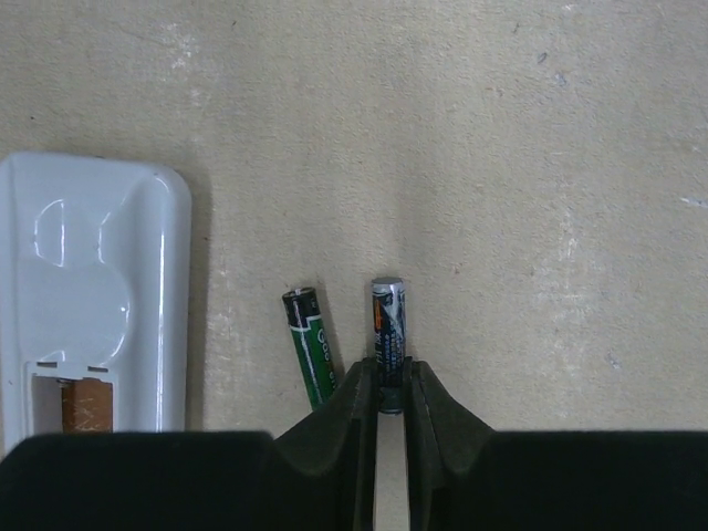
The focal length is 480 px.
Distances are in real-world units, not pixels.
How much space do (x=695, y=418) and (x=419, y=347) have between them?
0.098m

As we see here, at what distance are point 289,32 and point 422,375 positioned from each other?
10.1cm

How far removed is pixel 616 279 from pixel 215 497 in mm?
146

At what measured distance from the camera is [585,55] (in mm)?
133

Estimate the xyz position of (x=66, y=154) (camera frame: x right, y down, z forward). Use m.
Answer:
(-0.075, -0.029, 0.133)

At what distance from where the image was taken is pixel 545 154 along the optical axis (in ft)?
0.455

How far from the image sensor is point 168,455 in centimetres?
3.4

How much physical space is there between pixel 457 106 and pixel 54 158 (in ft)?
0.356

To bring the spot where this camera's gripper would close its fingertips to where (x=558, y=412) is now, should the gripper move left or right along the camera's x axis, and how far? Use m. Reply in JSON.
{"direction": "right", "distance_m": 0.056}

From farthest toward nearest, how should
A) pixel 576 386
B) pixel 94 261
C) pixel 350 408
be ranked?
1. pixel 576 386
2. pixel 94 261
3. pixel 350 408

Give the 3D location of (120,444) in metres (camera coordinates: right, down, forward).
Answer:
(-0.016, 0.013, 0.035)

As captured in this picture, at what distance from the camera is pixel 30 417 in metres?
0.140

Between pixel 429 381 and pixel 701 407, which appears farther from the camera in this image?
pixel 701 407

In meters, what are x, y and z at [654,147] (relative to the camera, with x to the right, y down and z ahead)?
(0.090, -0.036, 0.136)

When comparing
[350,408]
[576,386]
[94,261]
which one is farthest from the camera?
[576,386]

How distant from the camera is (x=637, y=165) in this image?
13.8 cm

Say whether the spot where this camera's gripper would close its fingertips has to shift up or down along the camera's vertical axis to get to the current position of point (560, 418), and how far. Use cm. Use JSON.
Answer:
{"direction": "down", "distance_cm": 2.3}

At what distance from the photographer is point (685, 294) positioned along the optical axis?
14.4 centimetres

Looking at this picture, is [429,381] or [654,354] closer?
[429,381]

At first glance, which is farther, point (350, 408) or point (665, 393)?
point (665, 393)

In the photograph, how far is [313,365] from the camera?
5.81 inches

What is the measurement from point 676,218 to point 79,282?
6.79 inches

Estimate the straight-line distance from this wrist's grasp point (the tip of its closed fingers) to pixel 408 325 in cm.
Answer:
1.1

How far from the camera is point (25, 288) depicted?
5.20 inches

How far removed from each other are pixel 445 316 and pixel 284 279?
0.051m

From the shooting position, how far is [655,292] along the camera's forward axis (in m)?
0.144

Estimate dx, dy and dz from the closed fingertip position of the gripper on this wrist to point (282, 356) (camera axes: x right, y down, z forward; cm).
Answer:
(-3.4, 0.1, 0.7)
